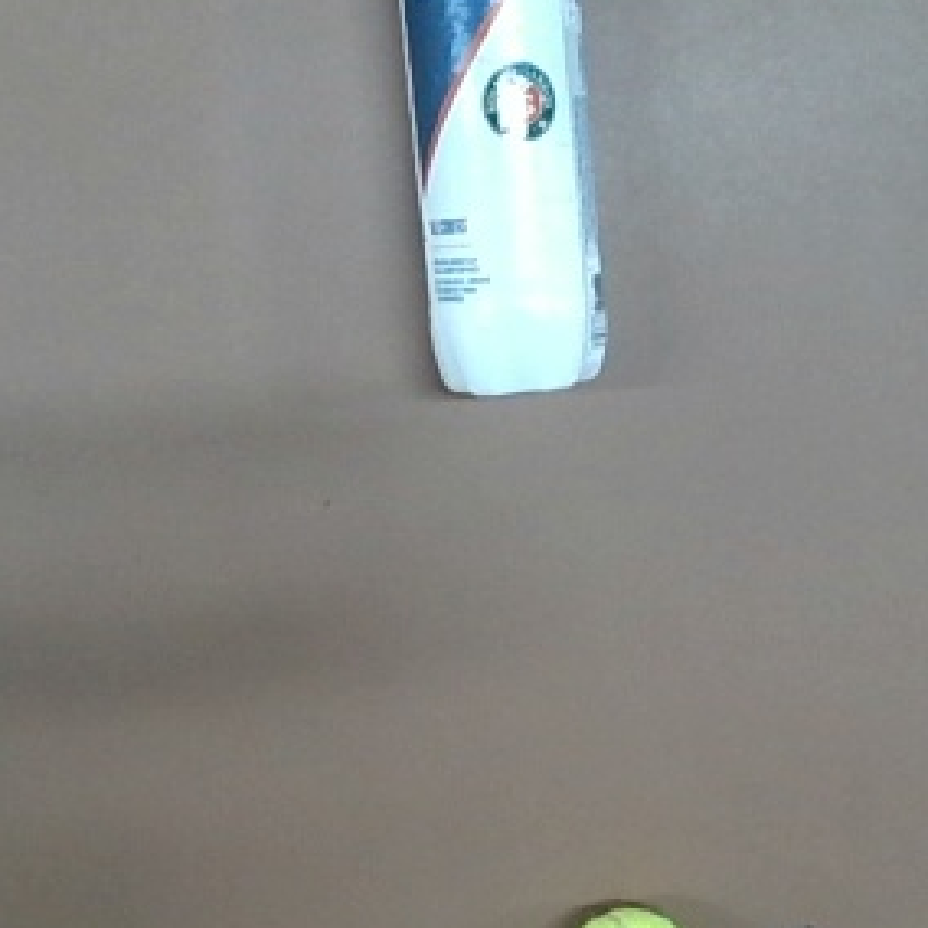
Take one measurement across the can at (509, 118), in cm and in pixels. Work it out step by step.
True span: about 6.9 cm
Edges: (414, 128), (587, 111)
Span in pixels = sqrt((587 - 414)^2 + (128 - 111)^2) = 174 px
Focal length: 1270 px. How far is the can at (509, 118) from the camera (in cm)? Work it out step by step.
Distance = focal length * true span / span in pixels = 1270 * 6.9 / 174 = 50.4 cm
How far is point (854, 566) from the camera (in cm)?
60.5
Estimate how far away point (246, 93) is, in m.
0.56
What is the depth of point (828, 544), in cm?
60.3
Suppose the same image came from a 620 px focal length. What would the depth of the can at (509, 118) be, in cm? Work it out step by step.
Distance = focal length * true span / span in pixels = 620 * 6.9 / 174 = 24.6 cm
